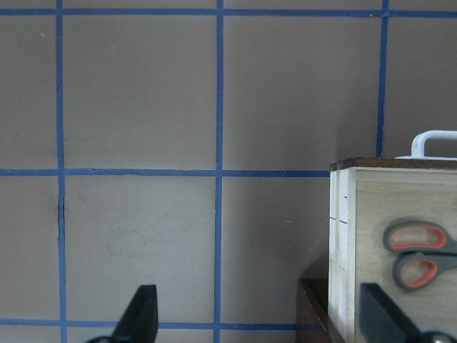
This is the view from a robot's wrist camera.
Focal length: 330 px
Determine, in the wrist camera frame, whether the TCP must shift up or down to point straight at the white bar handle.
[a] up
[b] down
[a] up
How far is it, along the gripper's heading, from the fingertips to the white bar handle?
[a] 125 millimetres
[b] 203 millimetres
[b] 203 millimetres
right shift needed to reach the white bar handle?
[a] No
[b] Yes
[b] Yes
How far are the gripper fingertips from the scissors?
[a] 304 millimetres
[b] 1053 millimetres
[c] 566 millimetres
[a] 304 millimetres
